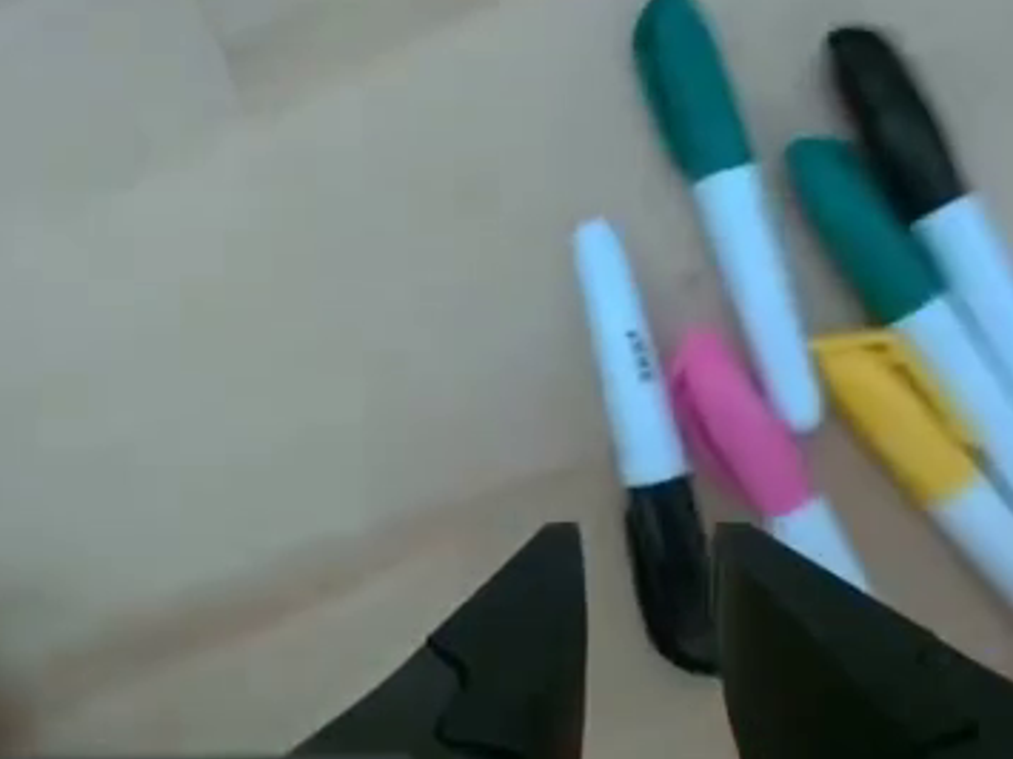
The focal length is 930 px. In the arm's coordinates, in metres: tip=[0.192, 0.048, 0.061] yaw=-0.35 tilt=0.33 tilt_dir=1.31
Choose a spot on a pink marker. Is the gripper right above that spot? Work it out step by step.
Pink marker: pixel (737, 437)
Spot straight below the gripper: (615, 477)
Error right in the image ≈ 0.026 m
Error up in the image ≈ 0.008 m
Image right, in the arm's axes = (cos(yaw), sin(yaw)) = (cos(-0.35), sin(-0.35)) = (0.939, -0.343)
Image up, in the arm's axes = (-sin(yaw), cos(yaw)) = (0.343, 0.939)
Move = error right × image right + error up × image up = 0.026 × (0.939, -0.343) + 0.008 × (0.343, 0.939) = (0.027, -0.001) m
New position = tip + move = (0.192, 0.048) + (0.027, -0.001) = (0.219, 0.047) m
Distance to move = √(0.027² + (-0.001)²) = 0.027 m
Lined up (within 0.02 m)? 0.027 ≥ 0.02, so no
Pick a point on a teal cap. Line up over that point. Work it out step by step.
Teal cap: pixel (674, 44)
Spot straight below the gripper: (615, 477)
Error right in the image ≈ 0.012 m
Error up in the image ≈ 0.089 m
Image right, in the arm's axes = (cos(yaw), sin(yaw)) = (cos(-0.35), sin(-0.35)) = (0.939, -0.343)
Image up, in the arm's axes = (-sin(yaw), cos(yaw)) = (0.343, 0.939)
Move = error right × image right + error up × image up = 0.012 × (0.939, -0.343) + 0.089 × (0.343, 0.939) = (0.042, 0.079) m
New position = tip + move = (0.192, 0.048) + (0.042, 0.079) = (0.234, 0.127) m
Distance to move = √(0.042² + 0.079²) = 0.089 m
Already lined up (within 0.02 m)? 0.089 ≥ 0.02, so no
